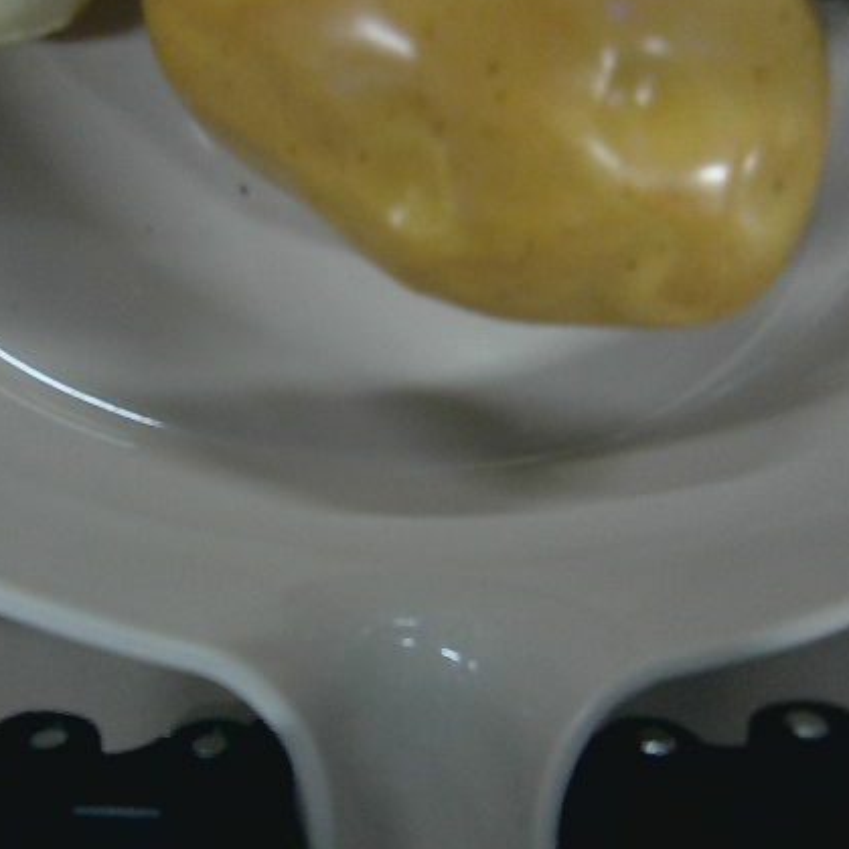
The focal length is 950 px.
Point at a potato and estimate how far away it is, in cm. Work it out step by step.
Pixel: (513, 128)
Edges: (215, 134), (827, 134)
Size in the image = 827 - 215 = 612 px
Real size ≈ 8.3 cm
Depth = focal length * real size / size in the image = 950 * 8.3 / 612 = 12.9 cm
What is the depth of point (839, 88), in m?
0.167
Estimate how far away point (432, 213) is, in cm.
12.6
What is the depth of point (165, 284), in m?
0.160
